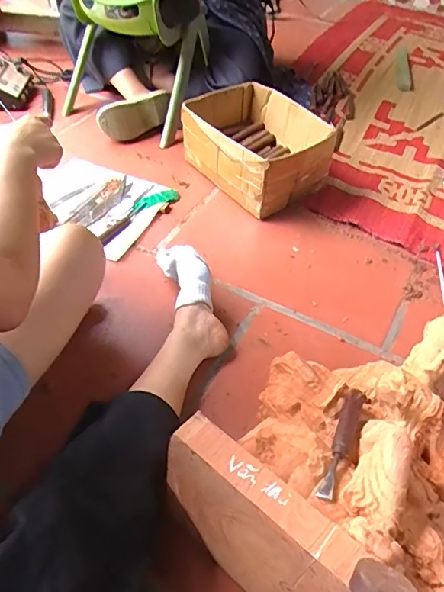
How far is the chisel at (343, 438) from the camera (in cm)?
57.4
